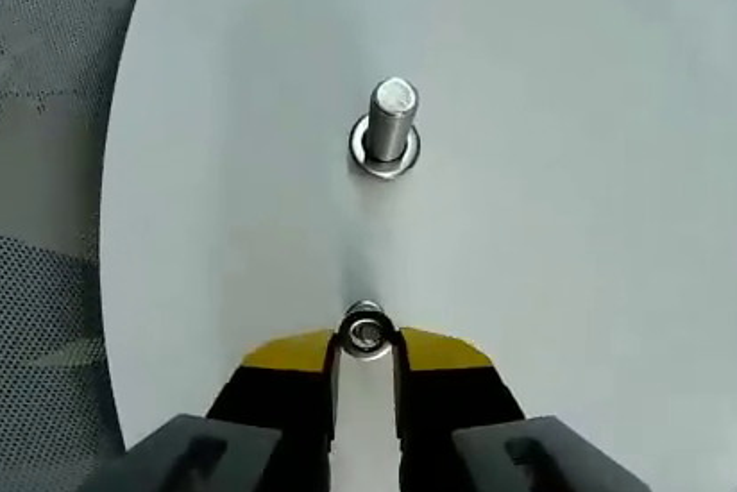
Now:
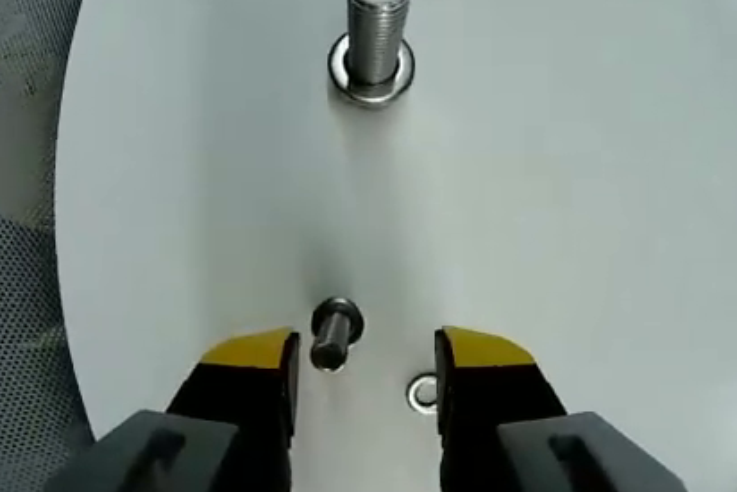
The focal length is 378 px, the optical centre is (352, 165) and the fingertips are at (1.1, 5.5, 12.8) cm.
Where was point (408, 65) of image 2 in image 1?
[415, 145]
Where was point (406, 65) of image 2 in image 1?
[413, 145]
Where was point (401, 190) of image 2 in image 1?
[407, 246]
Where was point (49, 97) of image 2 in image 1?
[87, 141]
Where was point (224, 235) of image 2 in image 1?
[258, 273]
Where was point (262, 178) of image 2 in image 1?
[291, 231]
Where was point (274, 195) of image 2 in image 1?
[302, 246]
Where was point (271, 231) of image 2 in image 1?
[298, 273]
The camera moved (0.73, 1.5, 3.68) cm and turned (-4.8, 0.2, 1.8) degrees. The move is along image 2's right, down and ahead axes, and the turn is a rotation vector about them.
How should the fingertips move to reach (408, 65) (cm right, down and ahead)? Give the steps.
In image 1: (415, 145)
Lens distortion: too large to triangulate
Depth by eye ≈ 15.4 cm
Right of the camera ≈ 2.4 cm
Down from the camera ≈ -4.2 cm
Offset = (right, down, depth) − fingertips = (2.4, -4.2, 15.4) − (1.1, 5.5, 12.8) = (1.3, -9.7, 2.6) cm
If I closed now, would that point be between the fingertips? no
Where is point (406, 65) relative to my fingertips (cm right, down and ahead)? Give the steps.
In image 1: (413, 145)
Lens distortion: too large to triangulate
Depth by eye ≈ 15.4 cm
Right of the camera ≈ 2.3 cm
Down from the camera ≈ -4.2 cm
Offset = (right, down, depth) − fingertips = (2.3, -4.2, 15.4) − (1.1, 5.5, 12.8) = (1.2, -9.7, 2.6) cm
If I closed now, would that point be between the fingertips? no
